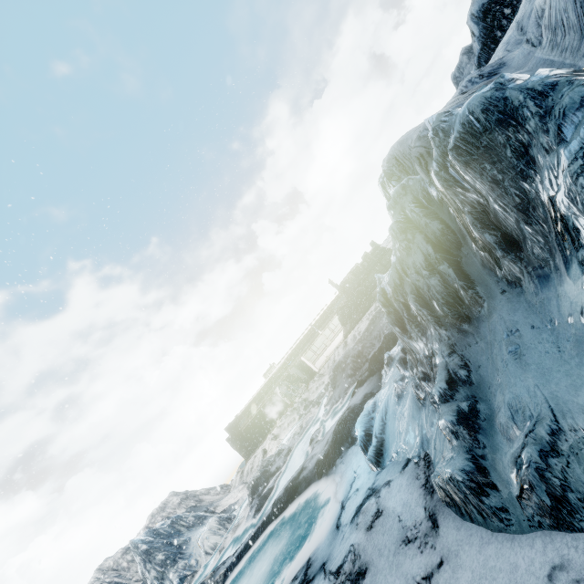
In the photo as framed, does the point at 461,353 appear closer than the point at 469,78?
Yes

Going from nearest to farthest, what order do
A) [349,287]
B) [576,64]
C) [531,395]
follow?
[531,395]
[576,64]
[349,287]

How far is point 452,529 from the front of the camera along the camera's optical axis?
462 centimetres

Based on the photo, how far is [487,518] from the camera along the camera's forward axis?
409 centimetres

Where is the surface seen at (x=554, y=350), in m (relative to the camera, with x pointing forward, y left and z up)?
(3.51, -3.16, -0.71)

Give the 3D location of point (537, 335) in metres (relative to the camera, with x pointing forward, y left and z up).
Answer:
(3.77, -3.17, -0.56)

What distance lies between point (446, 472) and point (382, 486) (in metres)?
3.12

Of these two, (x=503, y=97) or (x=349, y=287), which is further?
(x=349, y=287)

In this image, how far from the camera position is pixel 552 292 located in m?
3.63

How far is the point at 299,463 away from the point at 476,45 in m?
24.0

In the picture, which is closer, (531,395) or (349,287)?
(531,395)

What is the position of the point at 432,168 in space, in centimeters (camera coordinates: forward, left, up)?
(471, -227, 199)

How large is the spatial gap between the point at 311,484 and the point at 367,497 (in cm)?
629

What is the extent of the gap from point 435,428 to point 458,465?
2.02 metres

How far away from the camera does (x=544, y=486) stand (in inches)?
133

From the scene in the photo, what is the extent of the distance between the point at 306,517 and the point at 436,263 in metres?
11.1

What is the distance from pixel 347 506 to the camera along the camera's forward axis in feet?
26.3

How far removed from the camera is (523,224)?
3.72 metres

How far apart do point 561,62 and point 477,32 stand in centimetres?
1177

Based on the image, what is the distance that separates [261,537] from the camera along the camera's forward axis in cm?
1360

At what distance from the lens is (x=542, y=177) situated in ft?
10.8

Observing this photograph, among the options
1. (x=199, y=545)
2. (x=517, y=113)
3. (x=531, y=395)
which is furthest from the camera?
(x=199, y=545)

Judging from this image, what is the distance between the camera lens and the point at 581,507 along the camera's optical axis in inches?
125
